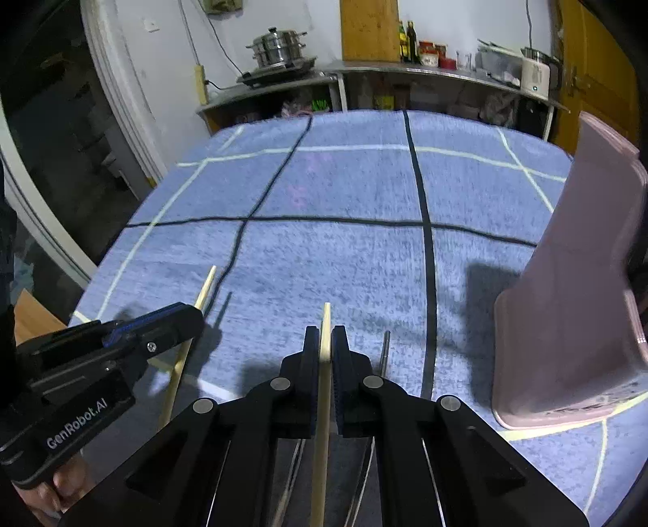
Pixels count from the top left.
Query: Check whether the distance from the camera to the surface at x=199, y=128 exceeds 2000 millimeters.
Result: nope
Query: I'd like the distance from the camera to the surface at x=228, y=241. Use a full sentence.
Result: In camera coordinates, the surface at x=228, y=241 has a depth of 223 millimeters.
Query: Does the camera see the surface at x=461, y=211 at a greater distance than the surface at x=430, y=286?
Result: yep
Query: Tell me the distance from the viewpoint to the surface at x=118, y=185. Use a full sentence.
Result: The distance between the lens and the surface at x=118, y=185 is 2155 millimeters.
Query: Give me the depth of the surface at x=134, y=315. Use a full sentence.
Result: Seen from the camera, the surface at x=134, y=315 lies at a depth of 188 millimeters.
